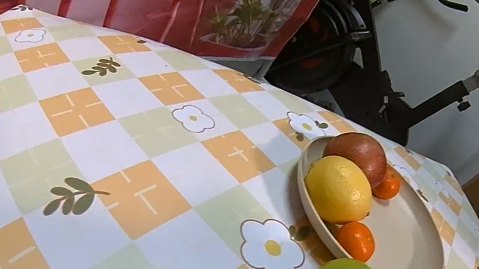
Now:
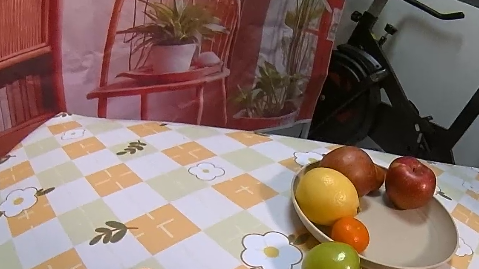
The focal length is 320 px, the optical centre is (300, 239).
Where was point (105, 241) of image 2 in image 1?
[65, 211]
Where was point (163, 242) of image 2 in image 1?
[144, 220]
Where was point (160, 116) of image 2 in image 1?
[125, 25]
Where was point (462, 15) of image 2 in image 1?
[465, 8]
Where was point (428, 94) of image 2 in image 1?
[400, 67]
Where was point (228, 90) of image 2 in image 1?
[204, 10]
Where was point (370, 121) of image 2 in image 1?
[336, 77]
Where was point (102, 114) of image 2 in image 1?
[64, 12]
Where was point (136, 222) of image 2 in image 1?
[107, 184]
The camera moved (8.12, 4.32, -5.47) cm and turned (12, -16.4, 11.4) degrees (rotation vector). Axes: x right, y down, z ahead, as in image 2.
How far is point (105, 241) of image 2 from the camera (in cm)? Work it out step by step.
In image 1: (65, 211)
Lens distortion: too large to triangulate
Depth ≈ 25.0 cm
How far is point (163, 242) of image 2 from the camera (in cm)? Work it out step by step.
In image 1: (144, 220)
Lens distortion: too large to triangulate
Depth ≈ 26.7 cm
